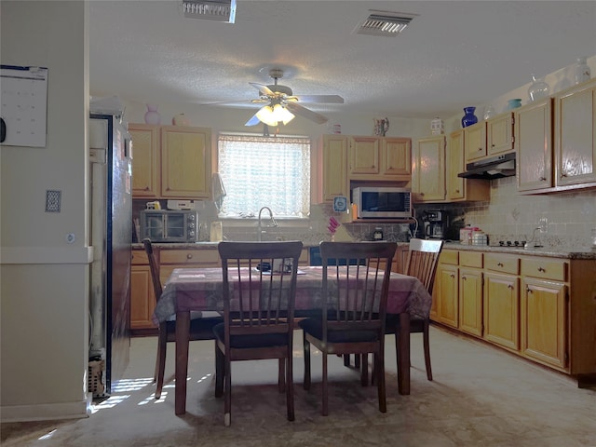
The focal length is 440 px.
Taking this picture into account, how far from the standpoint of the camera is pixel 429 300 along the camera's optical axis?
104 inches

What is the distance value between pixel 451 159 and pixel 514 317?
2.00 m

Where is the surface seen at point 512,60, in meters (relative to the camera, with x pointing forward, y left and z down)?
(3.68, -1.78, -1.35)

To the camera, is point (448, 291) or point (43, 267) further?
point (448, 291)

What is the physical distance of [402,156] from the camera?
5223 millimetres

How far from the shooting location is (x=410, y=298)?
2605 mm

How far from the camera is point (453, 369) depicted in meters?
3.19

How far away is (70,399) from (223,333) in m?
0.88

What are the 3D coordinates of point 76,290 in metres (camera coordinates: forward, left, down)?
(2.38, 1.18, 0.36)

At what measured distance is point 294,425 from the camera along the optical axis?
2268 millimetres

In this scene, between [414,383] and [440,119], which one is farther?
[440,119]

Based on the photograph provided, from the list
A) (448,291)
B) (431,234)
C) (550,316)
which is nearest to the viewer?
(550,316)

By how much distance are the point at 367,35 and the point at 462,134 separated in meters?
1.91

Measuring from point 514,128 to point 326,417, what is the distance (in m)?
2.97

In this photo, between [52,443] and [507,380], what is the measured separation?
2692mm

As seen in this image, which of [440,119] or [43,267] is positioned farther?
[440,119]

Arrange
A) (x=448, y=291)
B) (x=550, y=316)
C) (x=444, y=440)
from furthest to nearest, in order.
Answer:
(x=448, y=291)
(x=550, y=316)
(x=444, y=440)

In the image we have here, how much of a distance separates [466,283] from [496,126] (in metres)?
1.48

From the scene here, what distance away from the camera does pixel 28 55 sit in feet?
7.66

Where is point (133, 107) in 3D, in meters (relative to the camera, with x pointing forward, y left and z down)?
(4.92, 1.82, -1.28)

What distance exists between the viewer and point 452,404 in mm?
2531

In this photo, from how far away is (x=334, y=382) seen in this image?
2.91 meters

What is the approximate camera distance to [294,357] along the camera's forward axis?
3480mm
